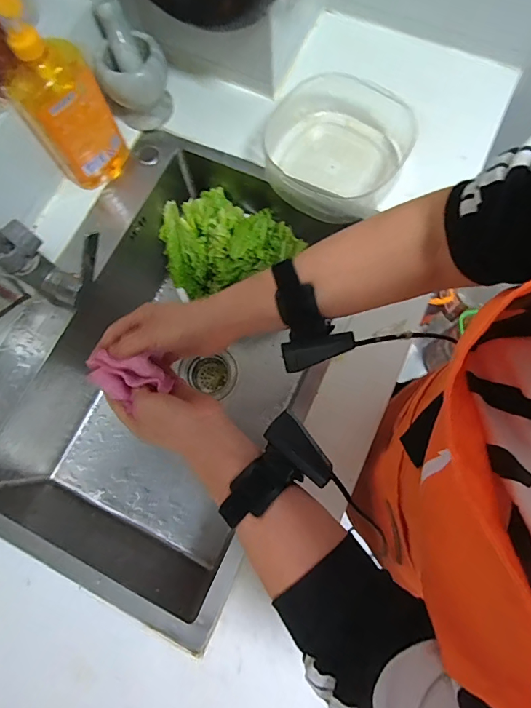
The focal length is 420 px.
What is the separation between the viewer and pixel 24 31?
0.456 metres

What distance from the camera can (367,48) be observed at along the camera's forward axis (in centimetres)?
73.5

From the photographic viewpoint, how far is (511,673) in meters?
0.188

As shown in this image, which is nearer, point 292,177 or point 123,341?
point 123,341

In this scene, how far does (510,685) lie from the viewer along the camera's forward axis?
18.5 centimetres

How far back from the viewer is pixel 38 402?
654 mm

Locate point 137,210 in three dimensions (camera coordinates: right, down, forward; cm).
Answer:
(-23.3, -26.2, 74.7)

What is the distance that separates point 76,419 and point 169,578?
31.1 cm

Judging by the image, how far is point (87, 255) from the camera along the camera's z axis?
1.794 feet

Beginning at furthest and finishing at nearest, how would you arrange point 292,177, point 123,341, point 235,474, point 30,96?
point 292,177
point 30,96
point 123,341
point 235,474

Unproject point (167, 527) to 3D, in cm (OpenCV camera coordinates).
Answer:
(-16.6, 29.3, 71.9)

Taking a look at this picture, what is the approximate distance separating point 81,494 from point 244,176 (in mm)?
614

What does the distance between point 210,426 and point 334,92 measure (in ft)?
1.890

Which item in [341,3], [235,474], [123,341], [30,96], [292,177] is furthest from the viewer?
[341,3]

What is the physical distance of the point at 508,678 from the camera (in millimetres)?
189

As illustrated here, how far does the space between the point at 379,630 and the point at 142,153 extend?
719 millimetres

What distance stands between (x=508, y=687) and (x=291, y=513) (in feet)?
0.604

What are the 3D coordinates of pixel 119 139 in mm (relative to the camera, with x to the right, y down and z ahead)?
(-230, -338, 639)

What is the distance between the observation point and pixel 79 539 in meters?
0.589

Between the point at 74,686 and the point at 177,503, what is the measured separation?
0.270 metres

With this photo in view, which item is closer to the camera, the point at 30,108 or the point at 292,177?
the point at 30,108

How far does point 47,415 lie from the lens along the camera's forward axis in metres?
0.681

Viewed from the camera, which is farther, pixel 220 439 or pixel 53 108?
pixel 53 108
